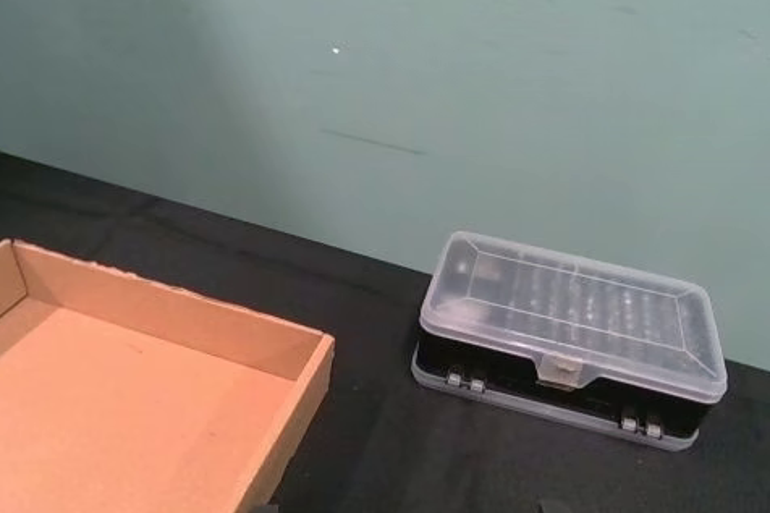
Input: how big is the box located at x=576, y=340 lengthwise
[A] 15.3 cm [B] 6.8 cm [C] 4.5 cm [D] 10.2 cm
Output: A
